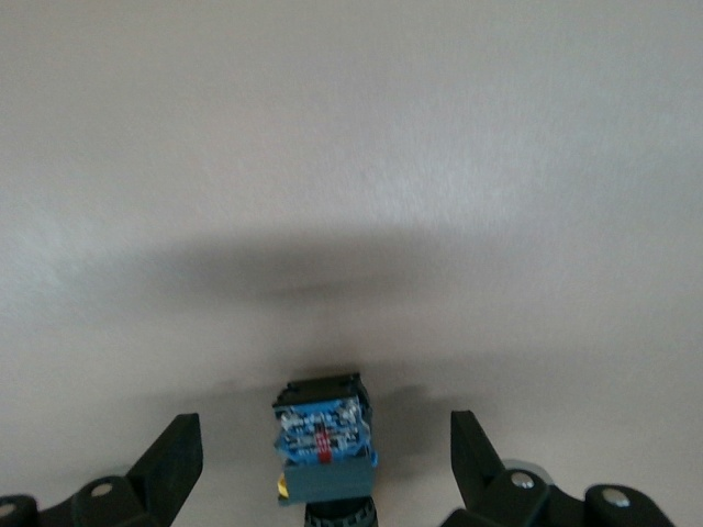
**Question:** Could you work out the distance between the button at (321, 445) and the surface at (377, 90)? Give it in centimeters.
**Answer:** 13.8

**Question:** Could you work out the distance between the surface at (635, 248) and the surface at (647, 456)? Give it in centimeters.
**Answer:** 8.8

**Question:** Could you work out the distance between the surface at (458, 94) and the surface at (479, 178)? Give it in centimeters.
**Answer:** 3.4

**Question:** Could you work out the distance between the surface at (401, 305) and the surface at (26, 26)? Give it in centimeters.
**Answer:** 19.3

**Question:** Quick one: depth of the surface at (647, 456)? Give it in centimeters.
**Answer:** 17.7

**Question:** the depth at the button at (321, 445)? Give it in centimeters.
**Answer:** 15.3

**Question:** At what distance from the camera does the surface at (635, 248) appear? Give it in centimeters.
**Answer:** 17.0

